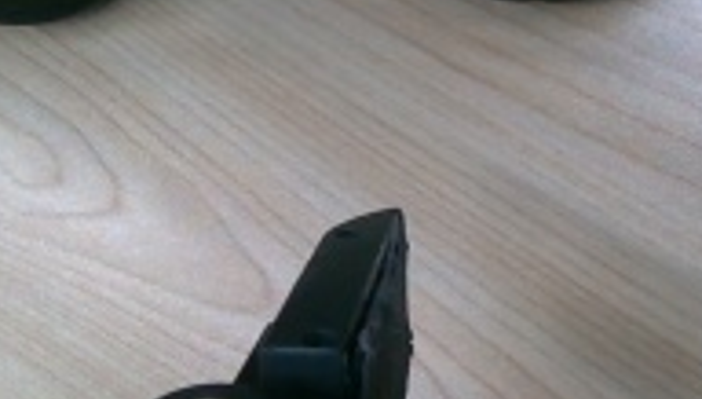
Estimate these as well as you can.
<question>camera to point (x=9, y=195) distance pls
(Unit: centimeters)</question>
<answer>17.2</answer>
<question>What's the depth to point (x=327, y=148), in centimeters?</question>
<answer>15.4</answer>
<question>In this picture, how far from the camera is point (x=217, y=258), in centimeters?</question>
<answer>15.8</answer>
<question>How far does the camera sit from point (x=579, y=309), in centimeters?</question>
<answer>13.7</answer>
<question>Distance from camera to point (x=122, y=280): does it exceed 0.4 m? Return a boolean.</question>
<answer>false</answer>
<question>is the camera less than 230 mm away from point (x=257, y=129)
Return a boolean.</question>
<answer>true</answer>
